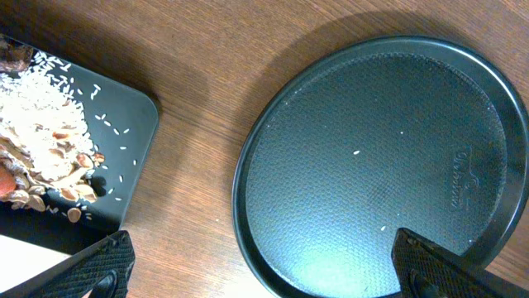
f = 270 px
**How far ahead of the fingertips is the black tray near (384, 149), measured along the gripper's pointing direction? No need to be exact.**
Around 22 centimetres forward.

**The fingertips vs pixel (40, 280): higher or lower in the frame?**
In the frame, the fingertips appear higher than pixel (40, 280).

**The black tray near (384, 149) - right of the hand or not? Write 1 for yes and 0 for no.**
1

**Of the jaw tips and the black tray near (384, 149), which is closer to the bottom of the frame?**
The jaw tips are closer to the bottom edge than the black tray near (384, 149).

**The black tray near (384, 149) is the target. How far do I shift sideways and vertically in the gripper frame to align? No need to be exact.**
Move 14 centimetres right and 7 centimetres down.

